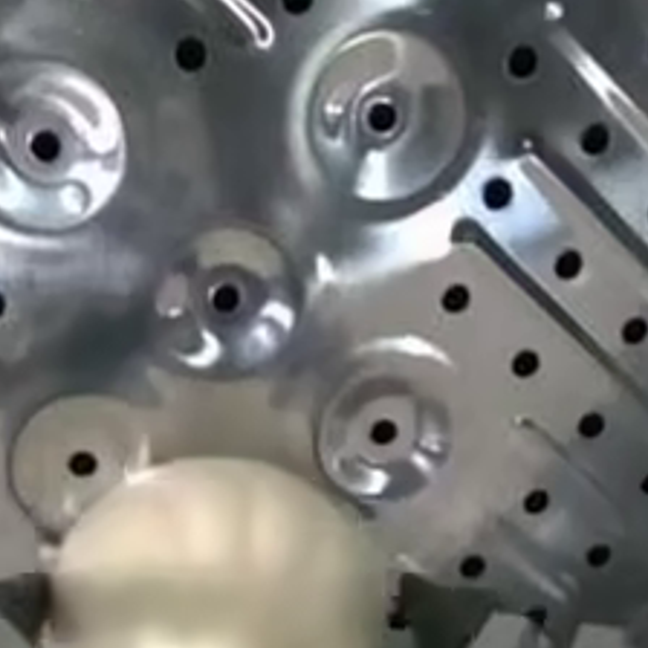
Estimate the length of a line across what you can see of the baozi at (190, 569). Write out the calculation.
Real span ≈ 8.4 cm
Opposite edges: (50, 569), (391, 569)
Span in the image = 391 − 50 = 341 px
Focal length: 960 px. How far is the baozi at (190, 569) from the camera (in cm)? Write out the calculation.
Distance = focal length × real span ÷ span in the image = 960 × 8.4 ÷ 341 = 23.6 cm
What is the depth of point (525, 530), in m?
0.237
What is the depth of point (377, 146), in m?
0.206
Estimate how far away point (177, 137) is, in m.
0.203
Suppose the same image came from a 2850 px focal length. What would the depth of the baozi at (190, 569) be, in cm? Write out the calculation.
Distance = focal length × real span ÷ span in the image = 2850 × 8.4 ÷ 341 = 70.2 cm
